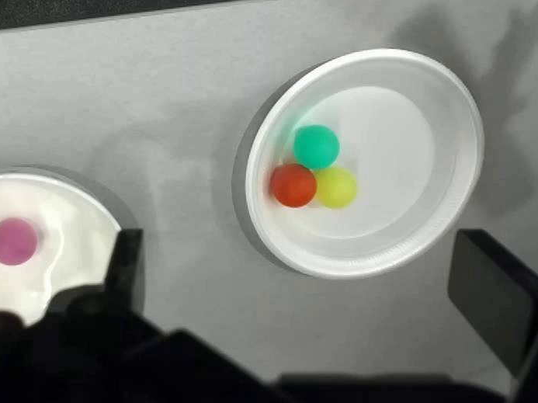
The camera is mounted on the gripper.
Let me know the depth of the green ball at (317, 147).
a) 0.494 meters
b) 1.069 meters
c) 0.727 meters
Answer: a
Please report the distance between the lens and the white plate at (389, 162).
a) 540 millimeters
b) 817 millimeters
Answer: a
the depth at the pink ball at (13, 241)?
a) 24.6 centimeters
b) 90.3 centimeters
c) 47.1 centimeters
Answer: c
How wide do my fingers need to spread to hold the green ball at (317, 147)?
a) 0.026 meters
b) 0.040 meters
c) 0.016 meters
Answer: b
